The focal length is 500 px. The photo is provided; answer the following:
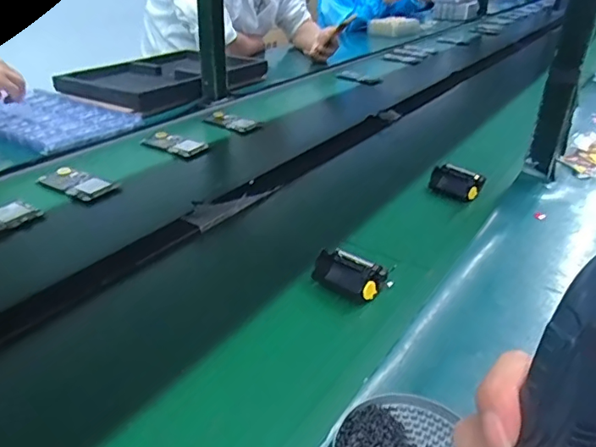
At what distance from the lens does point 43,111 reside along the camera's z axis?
103.7 centimetres

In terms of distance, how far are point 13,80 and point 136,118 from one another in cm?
22.8

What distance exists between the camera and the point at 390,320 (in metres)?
0.526

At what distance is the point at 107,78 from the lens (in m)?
1.216

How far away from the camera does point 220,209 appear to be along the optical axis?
705mm

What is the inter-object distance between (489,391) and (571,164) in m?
0.807

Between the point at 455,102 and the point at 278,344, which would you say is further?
the point at 455,102

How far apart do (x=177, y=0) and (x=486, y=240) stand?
3.876ft

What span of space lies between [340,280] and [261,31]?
4.384 ft

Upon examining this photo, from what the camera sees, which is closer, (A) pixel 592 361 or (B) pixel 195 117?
(A) pixel 592 361

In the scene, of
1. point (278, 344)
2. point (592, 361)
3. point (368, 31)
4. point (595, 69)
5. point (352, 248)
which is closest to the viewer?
point (592, 361)

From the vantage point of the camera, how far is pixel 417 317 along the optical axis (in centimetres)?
52.0

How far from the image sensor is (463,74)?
1.610 meters

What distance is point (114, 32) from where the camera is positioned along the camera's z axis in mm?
1875

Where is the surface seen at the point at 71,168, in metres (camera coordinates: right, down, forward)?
(-0.372, -0.091, 0.829)

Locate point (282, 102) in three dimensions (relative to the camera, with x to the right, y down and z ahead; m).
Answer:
(-0.047, -0.361, 1.511)

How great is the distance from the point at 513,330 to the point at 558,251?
7.53 inches

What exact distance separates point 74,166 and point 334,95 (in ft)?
2.793

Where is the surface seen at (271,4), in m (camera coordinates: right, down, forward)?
(-0.087, -0.711, 1.640)

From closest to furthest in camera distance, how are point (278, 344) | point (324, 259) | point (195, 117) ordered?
point (278, 344)
point (324, 259)
point (195, 117)

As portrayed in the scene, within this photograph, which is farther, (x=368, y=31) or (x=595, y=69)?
(x=368, y=31)

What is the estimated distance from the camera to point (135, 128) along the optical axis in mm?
980

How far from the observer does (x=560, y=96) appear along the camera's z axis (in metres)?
0.766
